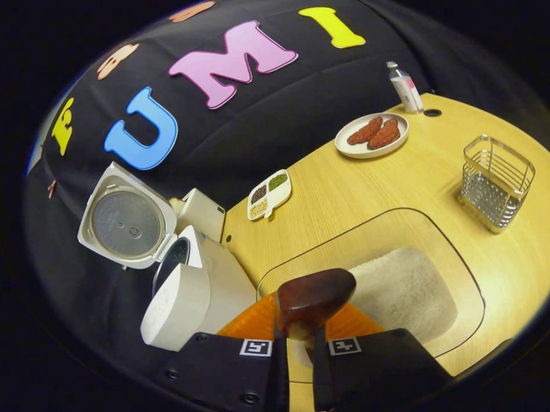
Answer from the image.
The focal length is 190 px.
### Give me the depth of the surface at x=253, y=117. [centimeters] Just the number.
54.9

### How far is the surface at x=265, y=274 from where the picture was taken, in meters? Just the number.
0.347

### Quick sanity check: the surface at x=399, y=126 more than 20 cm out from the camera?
Yep.

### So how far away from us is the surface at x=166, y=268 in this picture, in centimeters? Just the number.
38.0

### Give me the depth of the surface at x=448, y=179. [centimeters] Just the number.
20.3

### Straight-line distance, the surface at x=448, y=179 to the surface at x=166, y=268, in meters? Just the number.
0.632

